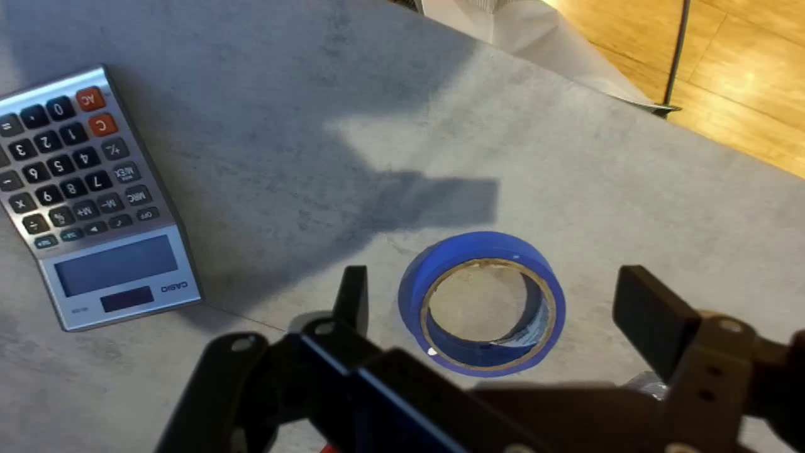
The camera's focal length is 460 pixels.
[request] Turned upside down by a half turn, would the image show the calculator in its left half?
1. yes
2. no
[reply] 2
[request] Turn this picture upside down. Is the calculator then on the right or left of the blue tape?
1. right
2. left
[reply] 1
